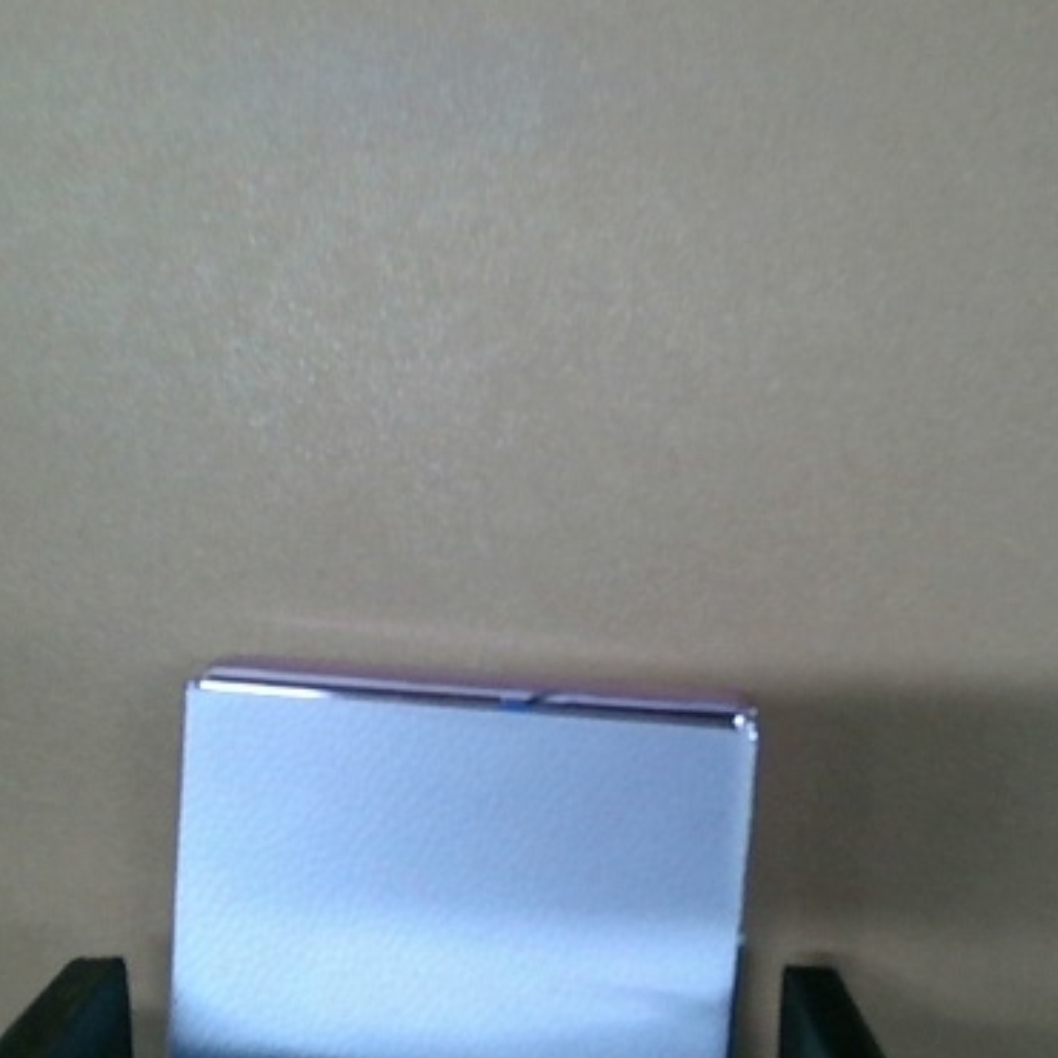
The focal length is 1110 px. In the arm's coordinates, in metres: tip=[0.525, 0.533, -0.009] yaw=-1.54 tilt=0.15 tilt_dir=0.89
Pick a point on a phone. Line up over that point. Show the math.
Phone: pixel (453, 973)
Spot straight below the gripper: (466, 993)
Error right in the image ≈ 0.003 m
Error up in the image ≈ 0.014 m
Image right, in the arm's axes = (cos(yaw), sin(yaw)) = (cos(-1.54), sin(-1.54)) = (0.031, -1.000)
Image up, in the arm's axes = (-sin(yaw), cos(yaw)) = (1.000, 0.031)
Move = error right × image right + error up × image up = 0.003 × (0.031, -1.000) + 0.014 × (1.000, 0.031) = (0.014, -0.003) m
Target = tip + move = (0.525, 0.533) + (0.014, -0.003) = (0.539, 0.530) m
Distance to move = √(0.014² + (-0.003)²) = 0.014 m
Lined up already (within 0.02 m)? 0.014 < 0.02, so yes
